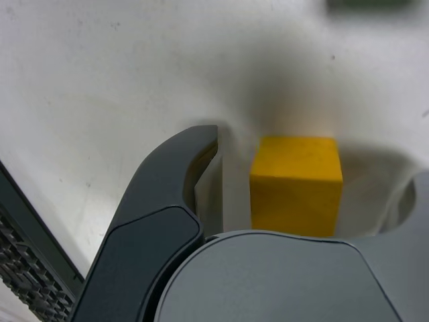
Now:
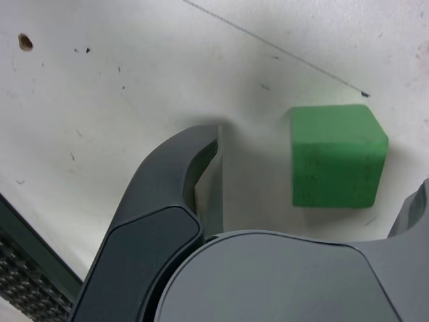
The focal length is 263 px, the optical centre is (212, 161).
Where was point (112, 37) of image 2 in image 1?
out of view
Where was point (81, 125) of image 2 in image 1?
out of view
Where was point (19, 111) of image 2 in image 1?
out of view
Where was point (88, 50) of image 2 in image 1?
out of view
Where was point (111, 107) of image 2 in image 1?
out of view
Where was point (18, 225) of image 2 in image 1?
out of view
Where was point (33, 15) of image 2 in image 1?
out of view
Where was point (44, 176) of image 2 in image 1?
out of view
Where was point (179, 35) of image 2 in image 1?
out of view
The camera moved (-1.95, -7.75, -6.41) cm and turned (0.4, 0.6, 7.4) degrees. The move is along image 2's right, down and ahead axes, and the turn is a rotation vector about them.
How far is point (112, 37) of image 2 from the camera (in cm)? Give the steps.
Match in image 1: out of view, so can't triangulate
Depth by eye: about 14.4 cm
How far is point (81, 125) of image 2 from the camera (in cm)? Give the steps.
Match in image 1: out of view, so can't triangulate
Depth by eye: about 18.3 cm
